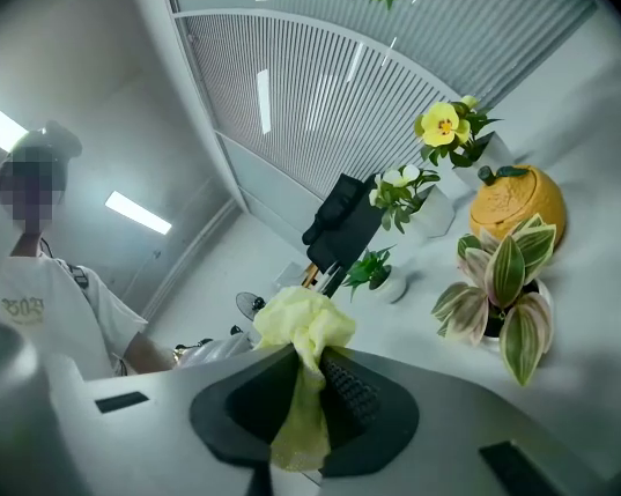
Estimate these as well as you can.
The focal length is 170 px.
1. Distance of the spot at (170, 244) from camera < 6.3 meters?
Yes
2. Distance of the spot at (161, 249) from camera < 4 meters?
Yes
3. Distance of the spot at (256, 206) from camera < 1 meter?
No
